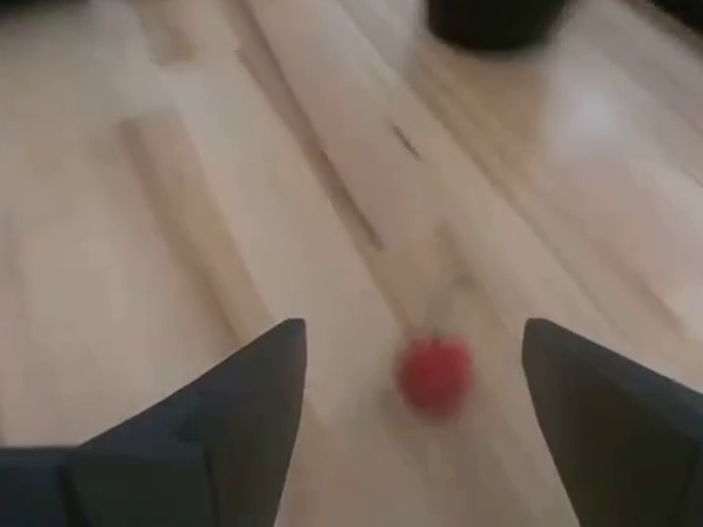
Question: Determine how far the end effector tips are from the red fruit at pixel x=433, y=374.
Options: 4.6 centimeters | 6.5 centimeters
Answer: 6.5 centimeters

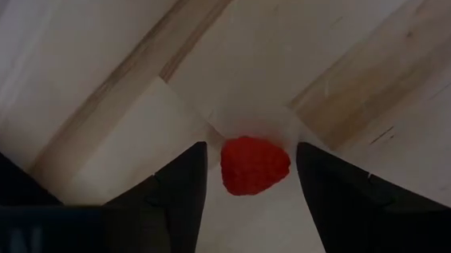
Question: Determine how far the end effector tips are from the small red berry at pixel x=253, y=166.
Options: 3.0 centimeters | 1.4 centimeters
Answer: 1.4 centimeters

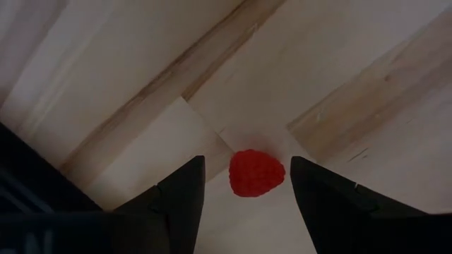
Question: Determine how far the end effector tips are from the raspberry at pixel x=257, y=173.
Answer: 0.6 centimeters.

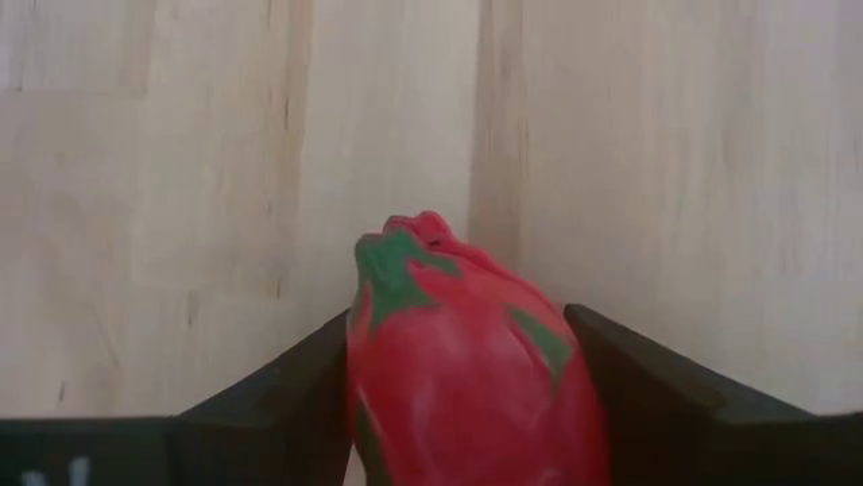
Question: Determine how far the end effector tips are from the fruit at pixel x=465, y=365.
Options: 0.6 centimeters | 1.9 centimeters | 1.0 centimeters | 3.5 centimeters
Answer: 3.5 centimeters

